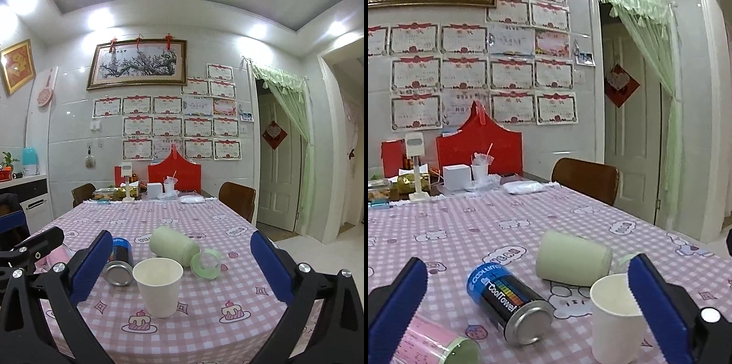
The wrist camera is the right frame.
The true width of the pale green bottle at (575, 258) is 4.3 inches.
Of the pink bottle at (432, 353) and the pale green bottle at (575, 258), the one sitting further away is the pale green bottle.
